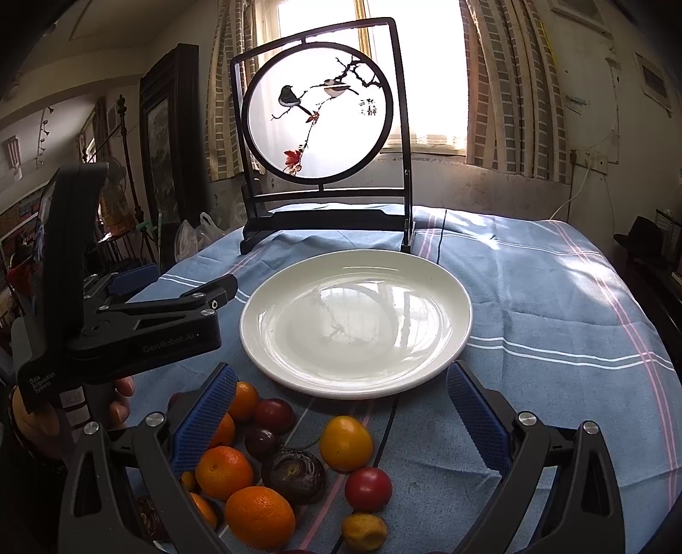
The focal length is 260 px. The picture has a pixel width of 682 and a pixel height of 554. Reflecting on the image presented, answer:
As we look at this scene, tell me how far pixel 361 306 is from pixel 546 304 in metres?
0.26

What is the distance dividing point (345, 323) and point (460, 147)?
990 millimetres

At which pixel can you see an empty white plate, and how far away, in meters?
(452, 298), 0.285 meters

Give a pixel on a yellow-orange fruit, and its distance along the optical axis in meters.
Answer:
(346, 443), 0.152 meters

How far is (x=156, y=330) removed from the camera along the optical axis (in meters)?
0.10

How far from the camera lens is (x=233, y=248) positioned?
0.55m

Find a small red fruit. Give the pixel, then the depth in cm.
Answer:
[368, 488], 12.6 cm

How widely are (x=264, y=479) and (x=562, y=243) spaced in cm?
64.5

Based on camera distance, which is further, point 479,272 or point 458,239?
point 458,239

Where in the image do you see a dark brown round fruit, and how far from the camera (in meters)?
(294, 471), 0.143 meters

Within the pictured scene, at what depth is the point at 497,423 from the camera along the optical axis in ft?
0.22

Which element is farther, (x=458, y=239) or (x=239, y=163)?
(x=239, y=163)

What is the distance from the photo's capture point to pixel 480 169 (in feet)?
2.95

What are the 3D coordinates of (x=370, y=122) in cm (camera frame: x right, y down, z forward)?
(5.0, -29.9, 39.9)

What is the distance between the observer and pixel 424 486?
138 mm

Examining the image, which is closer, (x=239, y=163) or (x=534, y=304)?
(x=534, y=304)

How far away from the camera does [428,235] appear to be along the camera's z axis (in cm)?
51.8

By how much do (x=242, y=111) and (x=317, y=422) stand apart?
21.69 inches

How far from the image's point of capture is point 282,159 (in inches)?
18.43

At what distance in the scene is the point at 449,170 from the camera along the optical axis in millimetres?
960

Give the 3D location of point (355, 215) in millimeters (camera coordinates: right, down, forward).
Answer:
(25, -145, 494)
